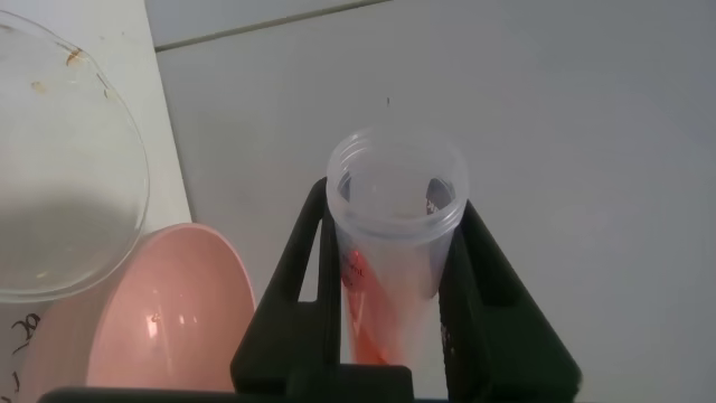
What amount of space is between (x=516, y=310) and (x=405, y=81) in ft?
0.82

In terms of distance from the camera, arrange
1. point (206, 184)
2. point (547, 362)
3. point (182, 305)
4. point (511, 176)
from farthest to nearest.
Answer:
point (206, 184), point (511, 176), point (182, 305), point (547, 362)

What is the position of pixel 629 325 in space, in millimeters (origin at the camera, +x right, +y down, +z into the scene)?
(229, 100, 300)

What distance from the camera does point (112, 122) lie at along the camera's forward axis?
0.855 ft

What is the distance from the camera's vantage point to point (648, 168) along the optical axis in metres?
0.28

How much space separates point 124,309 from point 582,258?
338mm

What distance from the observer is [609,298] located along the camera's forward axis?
11.76 inches

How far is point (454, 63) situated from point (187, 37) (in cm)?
22.6

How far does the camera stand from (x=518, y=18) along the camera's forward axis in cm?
27.3

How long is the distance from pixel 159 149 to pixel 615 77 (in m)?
0.37

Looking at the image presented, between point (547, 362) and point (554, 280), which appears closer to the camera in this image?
point (547, 362)

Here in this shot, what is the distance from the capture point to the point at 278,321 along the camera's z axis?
7.2 centimetres

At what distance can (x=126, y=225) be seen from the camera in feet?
0.85

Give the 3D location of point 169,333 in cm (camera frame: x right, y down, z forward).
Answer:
(-12.9, 8.8, 25.0)

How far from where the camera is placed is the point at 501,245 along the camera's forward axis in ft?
0.99

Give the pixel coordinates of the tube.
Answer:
(394, 252)

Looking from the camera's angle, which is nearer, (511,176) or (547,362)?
(547,362)

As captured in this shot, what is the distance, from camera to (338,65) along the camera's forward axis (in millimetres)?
296
